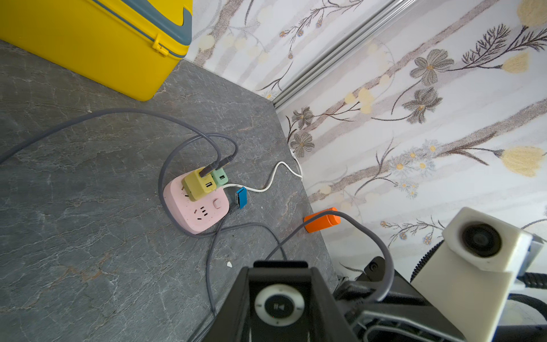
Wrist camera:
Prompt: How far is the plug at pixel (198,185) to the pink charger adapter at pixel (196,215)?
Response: 5.3 cm

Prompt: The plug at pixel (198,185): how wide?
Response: 4.9 cm

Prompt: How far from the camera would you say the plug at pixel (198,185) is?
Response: 30.0 cm

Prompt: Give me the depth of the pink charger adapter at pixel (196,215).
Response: 31.9 cm

